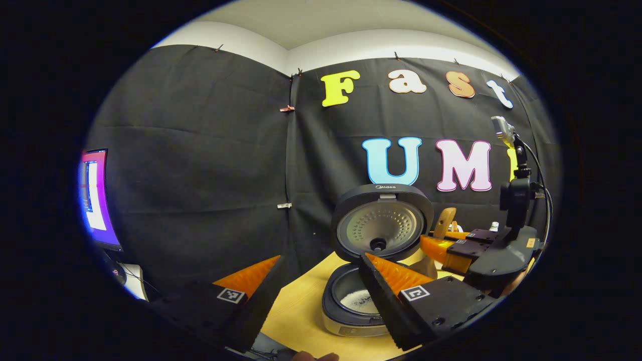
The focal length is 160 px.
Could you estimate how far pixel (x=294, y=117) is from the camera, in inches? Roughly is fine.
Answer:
40 inches
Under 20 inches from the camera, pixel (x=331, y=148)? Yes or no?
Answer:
no
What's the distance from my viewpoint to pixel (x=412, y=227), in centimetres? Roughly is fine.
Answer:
32 centimetres
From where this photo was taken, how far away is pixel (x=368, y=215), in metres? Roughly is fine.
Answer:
0.33 metres
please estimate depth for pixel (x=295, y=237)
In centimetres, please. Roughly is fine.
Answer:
104 centimetres
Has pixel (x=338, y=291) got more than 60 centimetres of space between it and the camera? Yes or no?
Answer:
no
